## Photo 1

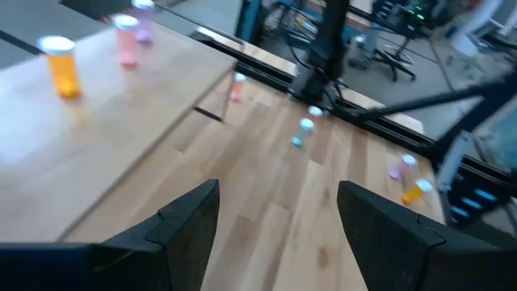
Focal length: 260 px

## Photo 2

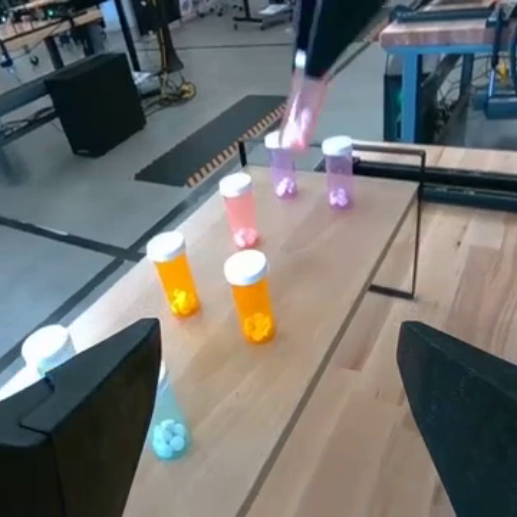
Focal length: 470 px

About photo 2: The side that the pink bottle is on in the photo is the right.
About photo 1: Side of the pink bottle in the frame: left.
